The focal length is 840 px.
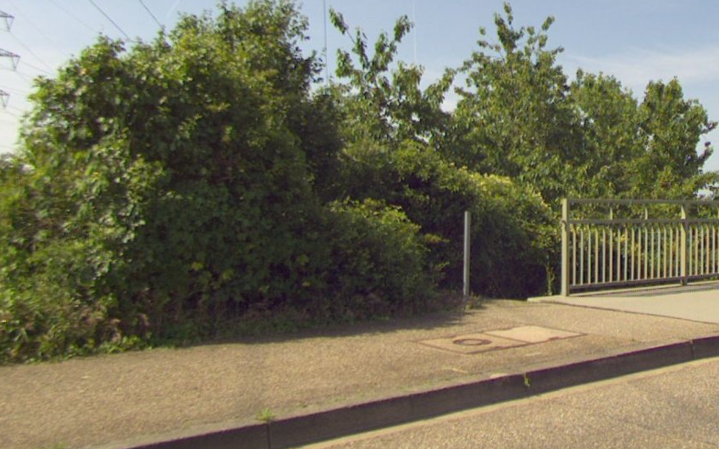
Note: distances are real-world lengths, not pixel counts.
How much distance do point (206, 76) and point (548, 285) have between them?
228 inches

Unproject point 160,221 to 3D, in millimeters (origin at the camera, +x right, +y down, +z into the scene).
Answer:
(-1708, -37, 7750)

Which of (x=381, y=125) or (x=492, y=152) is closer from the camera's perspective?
(x=381, y=125)

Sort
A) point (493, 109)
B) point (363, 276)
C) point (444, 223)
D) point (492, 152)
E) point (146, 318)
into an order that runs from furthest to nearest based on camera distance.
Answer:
point (493, 109)
point (492, 152)
point (444, 223)
point (363, 276)
point (146, 318)

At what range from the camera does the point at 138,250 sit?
25.2 feet

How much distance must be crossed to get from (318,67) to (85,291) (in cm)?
495

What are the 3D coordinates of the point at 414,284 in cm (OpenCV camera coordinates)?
(61, 62, 919)

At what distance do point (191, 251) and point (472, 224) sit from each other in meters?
4.63

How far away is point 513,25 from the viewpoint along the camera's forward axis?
796 inches

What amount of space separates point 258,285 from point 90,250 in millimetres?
1491

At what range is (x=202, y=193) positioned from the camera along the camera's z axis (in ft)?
26.2

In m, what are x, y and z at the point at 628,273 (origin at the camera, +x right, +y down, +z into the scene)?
(3.66, 0.65, 11.08)

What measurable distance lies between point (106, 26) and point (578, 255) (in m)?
6.08

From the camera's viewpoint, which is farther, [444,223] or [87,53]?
[444,223]

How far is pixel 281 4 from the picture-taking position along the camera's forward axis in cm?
1178

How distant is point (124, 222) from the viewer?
7.76 meters

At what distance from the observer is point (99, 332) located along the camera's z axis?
7450 millimetres

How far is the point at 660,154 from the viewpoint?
2076 cm

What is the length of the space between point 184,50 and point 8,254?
270 centimetres

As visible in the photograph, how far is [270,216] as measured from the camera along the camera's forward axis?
28.2 ft

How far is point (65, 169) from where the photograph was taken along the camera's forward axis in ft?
27.7

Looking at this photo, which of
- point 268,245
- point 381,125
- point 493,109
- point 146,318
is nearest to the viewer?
point 146,318

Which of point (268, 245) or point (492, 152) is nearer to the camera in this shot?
point (268, 245)
